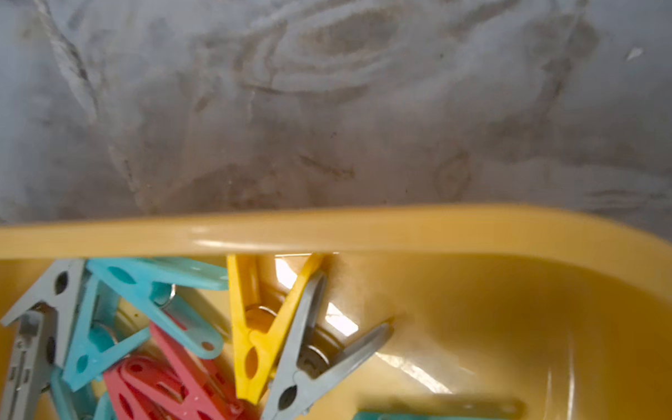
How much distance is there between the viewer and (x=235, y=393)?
0.14 meters

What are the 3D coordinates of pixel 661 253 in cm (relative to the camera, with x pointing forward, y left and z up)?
(4.2, -4.0, -0.5)

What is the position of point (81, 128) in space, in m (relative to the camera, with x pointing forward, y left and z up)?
(0.150, 0.093, 0.027)

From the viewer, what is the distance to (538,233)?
4.6 cm

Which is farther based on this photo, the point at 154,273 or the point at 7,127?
the point at 7,127

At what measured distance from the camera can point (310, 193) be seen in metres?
0.13

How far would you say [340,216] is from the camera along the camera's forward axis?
0.178ft

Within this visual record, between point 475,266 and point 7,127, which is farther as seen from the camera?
point 7,127

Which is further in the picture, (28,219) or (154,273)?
(28,219)

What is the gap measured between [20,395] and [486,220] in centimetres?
19.1

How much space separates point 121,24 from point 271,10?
0.06 meters

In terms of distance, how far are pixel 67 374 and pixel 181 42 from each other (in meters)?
0.13

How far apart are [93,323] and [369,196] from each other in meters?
0.12

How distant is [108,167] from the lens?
0.490ft

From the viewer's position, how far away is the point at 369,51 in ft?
0.37

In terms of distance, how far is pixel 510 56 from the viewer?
101 millimetres

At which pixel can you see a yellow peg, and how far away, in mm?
(255, 337), 123 mm

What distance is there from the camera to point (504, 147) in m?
0.10
